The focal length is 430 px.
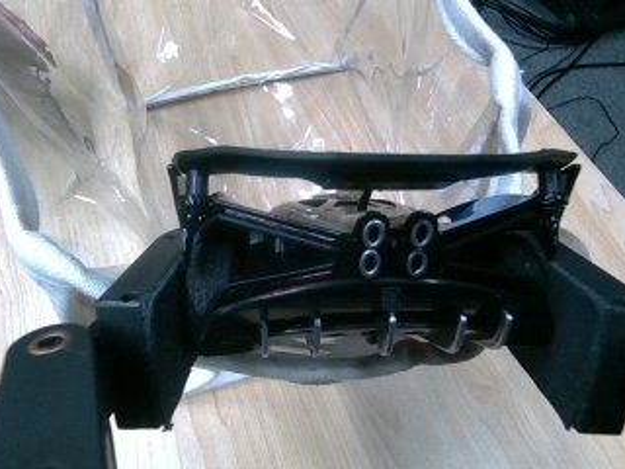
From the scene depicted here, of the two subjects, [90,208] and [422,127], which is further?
[422,127]

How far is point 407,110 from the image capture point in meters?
0.376

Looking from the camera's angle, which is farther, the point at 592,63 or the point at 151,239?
the point at 592,63

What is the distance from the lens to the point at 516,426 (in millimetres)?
253

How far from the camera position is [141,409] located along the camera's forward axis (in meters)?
0.072

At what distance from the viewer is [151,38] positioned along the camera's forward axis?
1.329 ft

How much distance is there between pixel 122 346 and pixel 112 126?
32.9cm

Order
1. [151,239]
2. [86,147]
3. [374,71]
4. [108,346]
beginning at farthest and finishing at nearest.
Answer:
[374,71]
[86,147]
[151,239]
[108,346]

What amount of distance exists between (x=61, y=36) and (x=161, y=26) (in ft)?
0.306

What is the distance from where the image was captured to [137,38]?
1.325ft

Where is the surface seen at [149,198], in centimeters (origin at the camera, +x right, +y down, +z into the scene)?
(-12.3, -2.7, 31.7)

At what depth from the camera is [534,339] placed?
8.1 centimetres

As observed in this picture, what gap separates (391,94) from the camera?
15.10 inches

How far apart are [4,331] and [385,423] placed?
0.244m

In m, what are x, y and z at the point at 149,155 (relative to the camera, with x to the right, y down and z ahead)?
(-0.130, -0.063, 0.336)

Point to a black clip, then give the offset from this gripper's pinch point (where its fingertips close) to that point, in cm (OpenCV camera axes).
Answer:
(374,243), offset (0.3, -0.7, -4.0)

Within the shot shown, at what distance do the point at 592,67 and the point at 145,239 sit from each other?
1.496 metres

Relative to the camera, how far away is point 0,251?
0.290m
